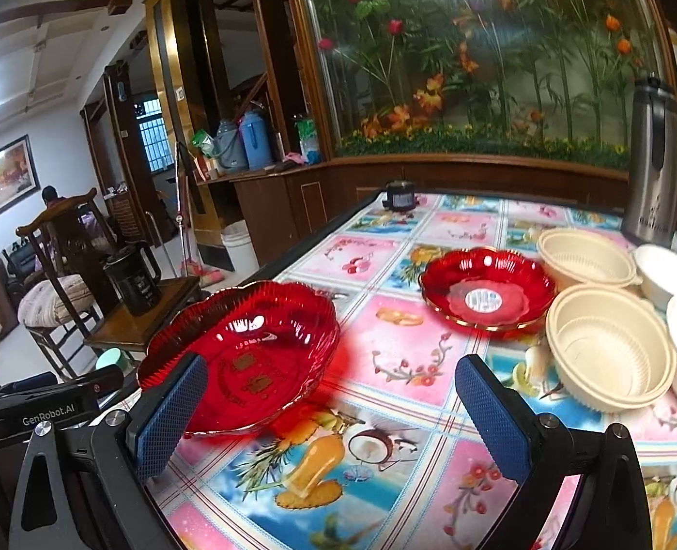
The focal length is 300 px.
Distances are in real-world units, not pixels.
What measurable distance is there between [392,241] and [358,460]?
1.168 feet

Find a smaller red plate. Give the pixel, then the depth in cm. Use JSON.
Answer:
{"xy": [488, 291], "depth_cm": 32.1}

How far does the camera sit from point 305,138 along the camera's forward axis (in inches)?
55.86

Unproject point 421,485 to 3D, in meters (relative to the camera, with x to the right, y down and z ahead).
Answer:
(0.056, 0.140, 0.157)

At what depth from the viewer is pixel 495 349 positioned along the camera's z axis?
248mm

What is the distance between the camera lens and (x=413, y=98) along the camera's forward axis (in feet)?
3.742

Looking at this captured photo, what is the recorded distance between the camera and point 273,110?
1450 millimetres

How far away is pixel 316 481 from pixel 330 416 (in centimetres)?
5.9

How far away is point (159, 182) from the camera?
367.2 cm

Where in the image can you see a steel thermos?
[653,172]

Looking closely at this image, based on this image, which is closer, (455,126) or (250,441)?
(250,441)

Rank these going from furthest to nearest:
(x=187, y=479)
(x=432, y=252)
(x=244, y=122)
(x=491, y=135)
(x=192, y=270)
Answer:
(x=192, y=270) > (x=244, y=122) > (x=491, y=135) > (x=432, y=252) > (x=187, y=479)

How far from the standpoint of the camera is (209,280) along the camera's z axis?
2122mm

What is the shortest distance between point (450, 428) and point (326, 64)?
159.7cm

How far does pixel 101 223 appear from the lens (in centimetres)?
99.0

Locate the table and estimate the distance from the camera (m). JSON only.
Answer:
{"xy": [384, 467], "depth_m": 0.175}

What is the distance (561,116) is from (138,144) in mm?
4025

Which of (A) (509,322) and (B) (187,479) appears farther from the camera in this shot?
(A) (509,322)

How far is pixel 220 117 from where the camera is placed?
188.4 centimetres

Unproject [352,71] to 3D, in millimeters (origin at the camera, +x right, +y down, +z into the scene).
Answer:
(73, -995, 1221)
